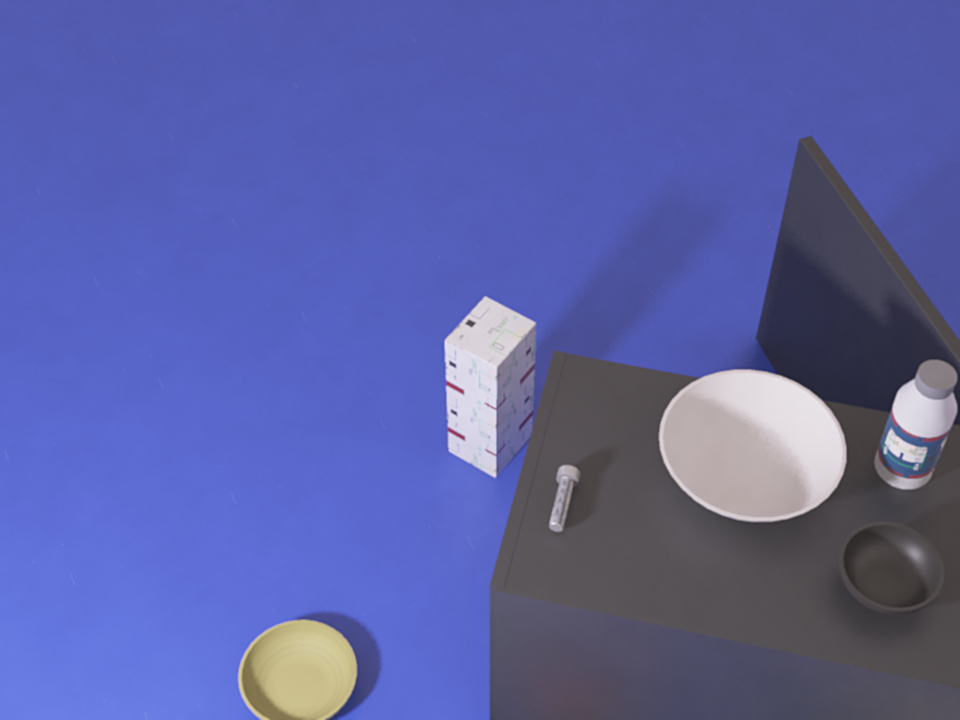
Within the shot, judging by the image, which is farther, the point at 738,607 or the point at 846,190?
the point at 846,190

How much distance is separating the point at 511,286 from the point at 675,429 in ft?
1.963

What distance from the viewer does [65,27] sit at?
2.139m

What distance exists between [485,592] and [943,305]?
26.74 inches

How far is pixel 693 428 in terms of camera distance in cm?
127.2

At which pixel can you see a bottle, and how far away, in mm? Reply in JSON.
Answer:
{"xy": [918, 426], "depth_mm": 1183}

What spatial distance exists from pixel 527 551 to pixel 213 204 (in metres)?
0.874

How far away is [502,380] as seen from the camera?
152.5 centimetres

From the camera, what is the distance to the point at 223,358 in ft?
5.758

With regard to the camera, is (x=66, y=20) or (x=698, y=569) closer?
(x=698, y=569)

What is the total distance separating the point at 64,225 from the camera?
189.2 centimetres

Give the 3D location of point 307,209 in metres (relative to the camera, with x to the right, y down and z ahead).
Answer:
(-0.220, -0.192, 1.908)

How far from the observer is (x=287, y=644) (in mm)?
1507

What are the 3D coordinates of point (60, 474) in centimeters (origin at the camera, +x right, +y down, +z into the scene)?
(-46.4, 12.7, 165.2)

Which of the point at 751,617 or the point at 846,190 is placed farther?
the point at 846,190

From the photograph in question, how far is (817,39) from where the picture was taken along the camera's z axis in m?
2.115

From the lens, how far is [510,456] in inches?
65.16

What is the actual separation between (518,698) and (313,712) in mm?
247
